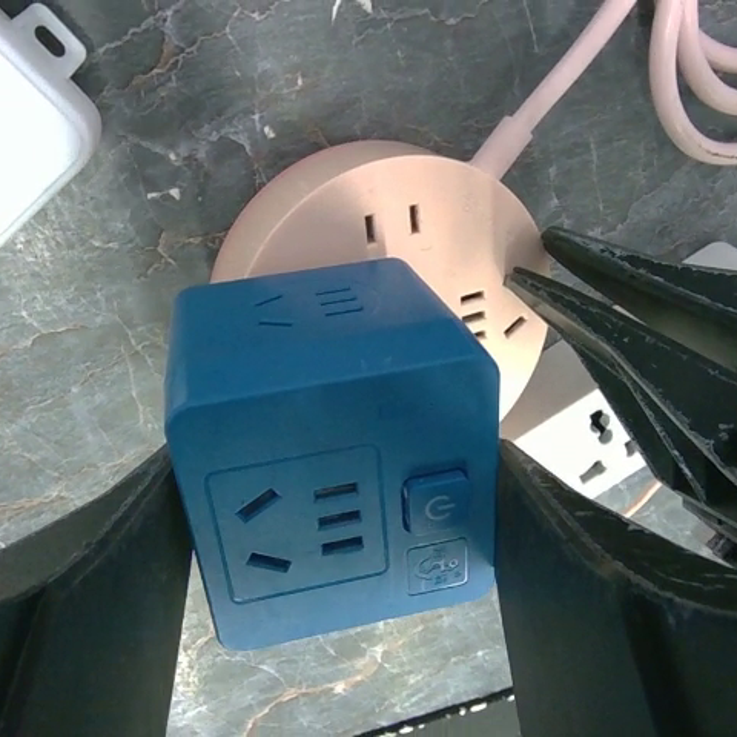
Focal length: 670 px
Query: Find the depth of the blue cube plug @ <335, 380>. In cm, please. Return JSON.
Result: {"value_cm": 11.0}
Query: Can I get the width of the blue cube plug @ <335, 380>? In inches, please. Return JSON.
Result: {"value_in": 2.2}
